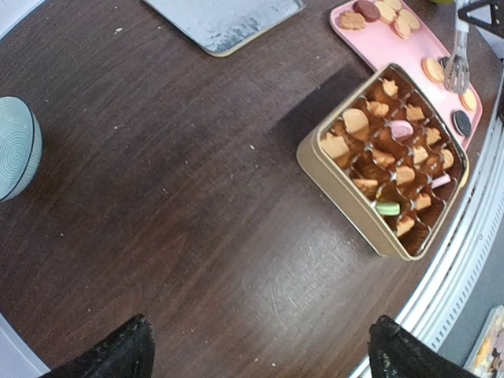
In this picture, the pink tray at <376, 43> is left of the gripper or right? right
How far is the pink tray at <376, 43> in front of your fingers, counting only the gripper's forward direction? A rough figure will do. 0.35 m
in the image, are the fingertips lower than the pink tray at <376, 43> yes
